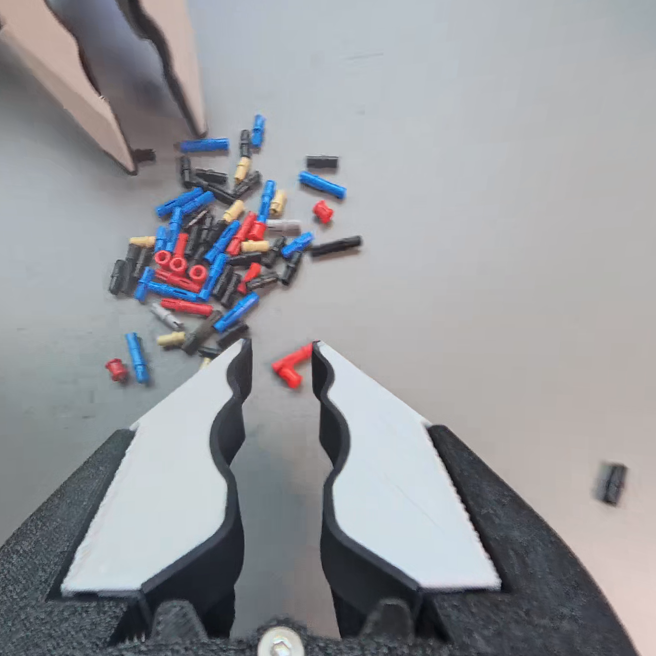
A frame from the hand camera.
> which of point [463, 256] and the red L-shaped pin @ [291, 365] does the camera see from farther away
point [463, 256]
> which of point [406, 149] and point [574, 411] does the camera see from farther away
point [406, 149]
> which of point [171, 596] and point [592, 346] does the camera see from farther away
point [592, 346]
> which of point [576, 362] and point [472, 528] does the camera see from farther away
point [576, 362]
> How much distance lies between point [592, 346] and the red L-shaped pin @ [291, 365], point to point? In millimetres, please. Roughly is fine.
approx. 127 mm
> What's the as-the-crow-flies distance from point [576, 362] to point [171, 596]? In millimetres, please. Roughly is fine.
approx. 182 mm
